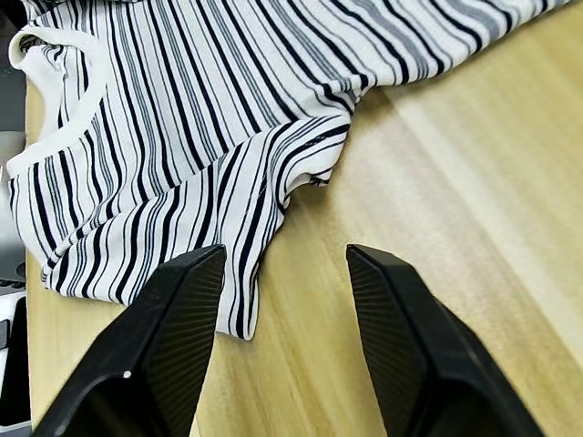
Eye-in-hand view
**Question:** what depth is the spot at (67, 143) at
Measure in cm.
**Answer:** 18.6 cm

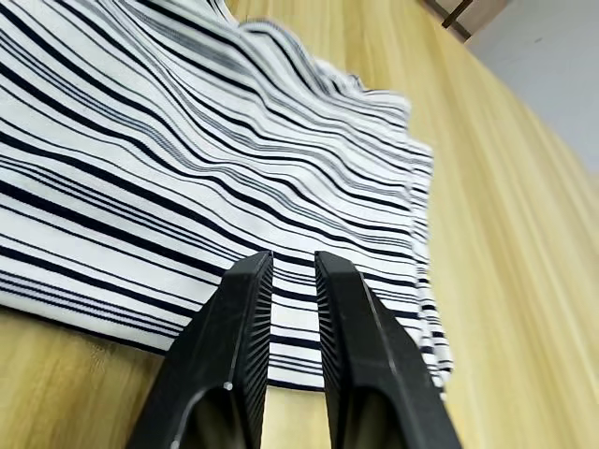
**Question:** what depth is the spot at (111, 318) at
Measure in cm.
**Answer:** 10.5 cm

